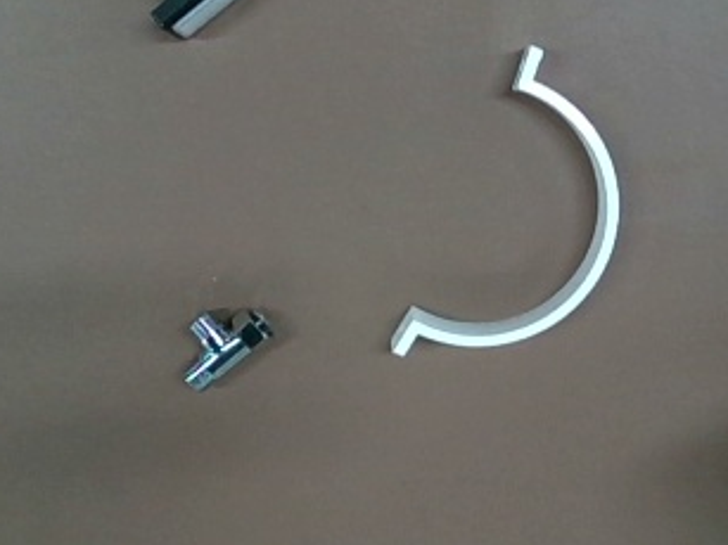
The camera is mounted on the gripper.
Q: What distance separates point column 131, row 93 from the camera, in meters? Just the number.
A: 0.538
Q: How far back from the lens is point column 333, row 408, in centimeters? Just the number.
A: 57.1
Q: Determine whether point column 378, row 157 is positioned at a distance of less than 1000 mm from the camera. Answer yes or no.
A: yes
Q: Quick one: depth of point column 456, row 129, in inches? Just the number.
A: 21.2
